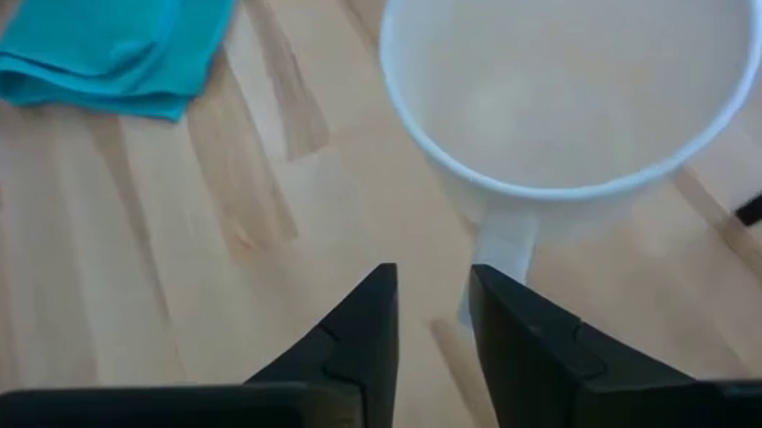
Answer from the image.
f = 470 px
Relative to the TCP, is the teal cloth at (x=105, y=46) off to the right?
No
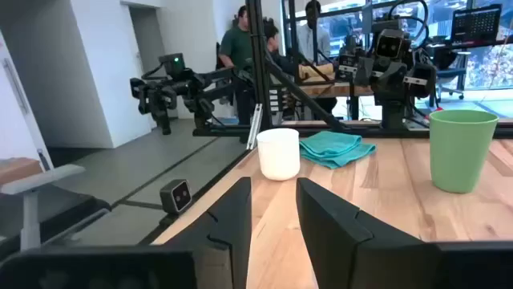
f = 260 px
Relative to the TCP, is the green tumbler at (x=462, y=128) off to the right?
Yes
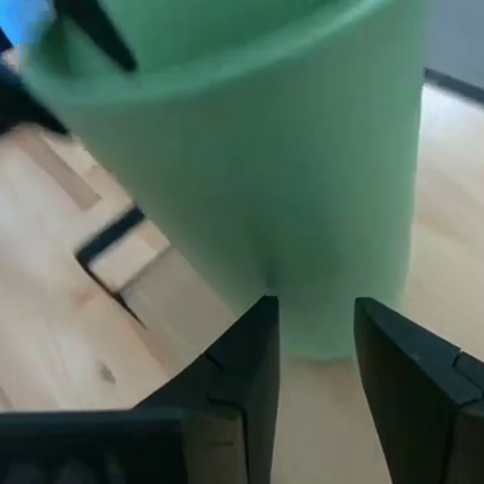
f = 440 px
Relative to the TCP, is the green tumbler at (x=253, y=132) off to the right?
No
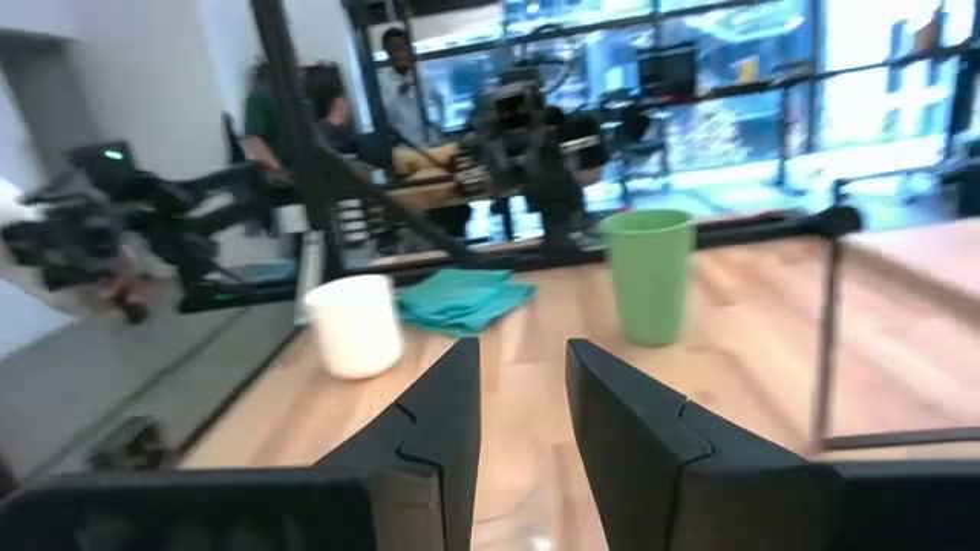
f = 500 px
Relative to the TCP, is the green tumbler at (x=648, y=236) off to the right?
Yes
